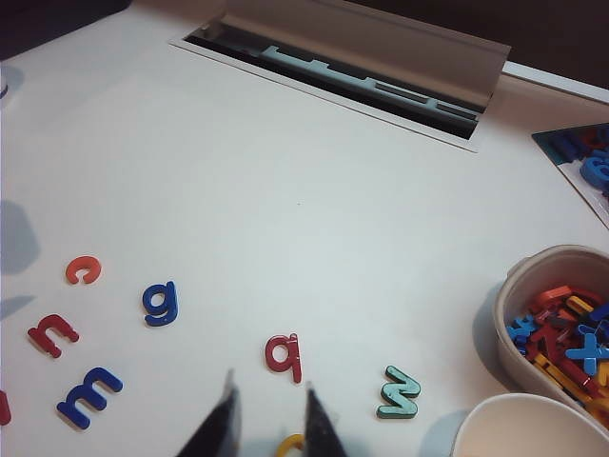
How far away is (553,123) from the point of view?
46.2 centimetres

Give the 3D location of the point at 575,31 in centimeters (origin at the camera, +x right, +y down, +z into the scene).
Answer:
(27.3, -20.1, 44.5)

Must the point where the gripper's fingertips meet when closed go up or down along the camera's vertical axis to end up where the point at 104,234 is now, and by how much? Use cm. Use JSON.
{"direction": "up", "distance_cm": 3.1}

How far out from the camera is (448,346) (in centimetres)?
30.1

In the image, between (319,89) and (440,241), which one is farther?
(319,89)

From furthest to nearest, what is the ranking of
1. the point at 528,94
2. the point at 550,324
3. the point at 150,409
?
1. the point at 528,94
2. the point at 550,324
3. the point at 150,409

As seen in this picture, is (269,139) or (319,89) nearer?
(269,139)

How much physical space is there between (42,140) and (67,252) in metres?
0.152

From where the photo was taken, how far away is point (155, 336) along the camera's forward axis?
0.986 ft

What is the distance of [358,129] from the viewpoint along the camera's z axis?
450mm

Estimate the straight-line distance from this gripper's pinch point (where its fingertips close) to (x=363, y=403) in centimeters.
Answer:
19.9

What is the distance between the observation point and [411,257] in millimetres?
348

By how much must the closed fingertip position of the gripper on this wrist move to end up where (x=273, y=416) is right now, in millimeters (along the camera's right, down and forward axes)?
(-14, 80, 173)

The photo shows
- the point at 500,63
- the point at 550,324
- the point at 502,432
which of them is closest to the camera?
the point at 502,432

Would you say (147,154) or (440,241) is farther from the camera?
(147,154)

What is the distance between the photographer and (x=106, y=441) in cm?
25.8

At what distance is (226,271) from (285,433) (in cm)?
12.6

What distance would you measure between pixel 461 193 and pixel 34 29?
20.88 inches

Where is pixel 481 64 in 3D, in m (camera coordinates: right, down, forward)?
(0.187, -0.177, 0.474)

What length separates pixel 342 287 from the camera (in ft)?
1.079

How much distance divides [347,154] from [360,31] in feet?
0.621

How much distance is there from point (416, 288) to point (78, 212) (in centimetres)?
28.6

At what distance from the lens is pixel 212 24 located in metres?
0.582

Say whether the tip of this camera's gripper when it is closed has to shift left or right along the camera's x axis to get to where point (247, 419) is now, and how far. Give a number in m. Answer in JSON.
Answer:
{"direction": "left", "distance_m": 0.029}

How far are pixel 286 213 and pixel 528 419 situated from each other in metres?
0.234

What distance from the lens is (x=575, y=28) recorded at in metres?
0.443

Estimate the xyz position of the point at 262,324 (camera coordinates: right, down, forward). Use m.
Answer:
(-0.034, 0.069, 0.308)
